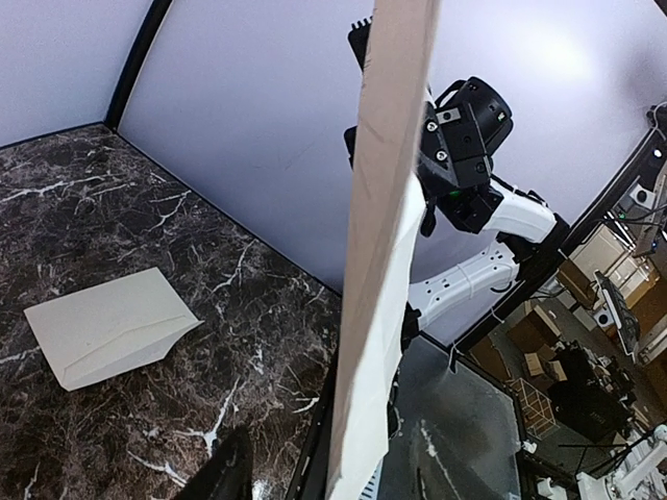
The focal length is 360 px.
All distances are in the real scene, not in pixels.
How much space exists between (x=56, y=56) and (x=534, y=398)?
10.378ft

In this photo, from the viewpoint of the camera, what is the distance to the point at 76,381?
30.7 cm

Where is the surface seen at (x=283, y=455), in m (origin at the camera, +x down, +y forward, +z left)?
(0.254, 0.395, 0.051)

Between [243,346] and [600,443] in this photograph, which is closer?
[243,346]

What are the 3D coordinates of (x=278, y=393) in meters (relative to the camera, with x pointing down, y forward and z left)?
(0.196, 0.468, 0.064)

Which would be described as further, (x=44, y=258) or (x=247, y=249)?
(x=247, y=249)

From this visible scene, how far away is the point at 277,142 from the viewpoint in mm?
699

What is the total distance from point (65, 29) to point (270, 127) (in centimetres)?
46.4

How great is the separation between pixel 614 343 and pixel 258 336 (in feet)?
17.192

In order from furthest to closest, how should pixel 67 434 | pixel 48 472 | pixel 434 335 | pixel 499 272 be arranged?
1. pixel 434 335
2. pixel 499 272
3. pixel 67 434
4. pixel 48 472

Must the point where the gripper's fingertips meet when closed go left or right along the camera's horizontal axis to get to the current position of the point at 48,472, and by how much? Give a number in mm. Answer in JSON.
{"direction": "left", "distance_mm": 263}

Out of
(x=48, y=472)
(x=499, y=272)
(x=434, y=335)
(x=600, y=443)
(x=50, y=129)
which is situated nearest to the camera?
(x=48, y=472)

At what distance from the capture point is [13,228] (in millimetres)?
373

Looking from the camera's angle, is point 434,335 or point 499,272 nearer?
point 499,272

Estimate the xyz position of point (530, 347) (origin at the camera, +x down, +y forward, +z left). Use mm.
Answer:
(975, 3142, -2097)

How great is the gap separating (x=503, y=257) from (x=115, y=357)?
574 millimetres

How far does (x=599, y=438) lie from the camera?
8.496 ft

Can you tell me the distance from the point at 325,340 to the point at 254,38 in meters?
0.598

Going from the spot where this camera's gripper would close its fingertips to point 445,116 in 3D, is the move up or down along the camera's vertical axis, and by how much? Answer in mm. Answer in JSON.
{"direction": "up", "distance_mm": 155}

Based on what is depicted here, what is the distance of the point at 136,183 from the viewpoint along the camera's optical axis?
0.614 m

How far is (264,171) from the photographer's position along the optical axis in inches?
28.74

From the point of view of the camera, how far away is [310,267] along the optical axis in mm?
794

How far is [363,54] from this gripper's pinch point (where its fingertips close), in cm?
24.7

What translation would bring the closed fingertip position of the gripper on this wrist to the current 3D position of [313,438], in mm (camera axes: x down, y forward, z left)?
(199, 348, 18)

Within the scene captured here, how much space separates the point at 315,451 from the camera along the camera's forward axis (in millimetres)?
424

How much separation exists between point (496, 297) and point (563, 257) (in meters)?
0.176

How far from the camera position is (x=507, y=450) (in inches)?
24.91
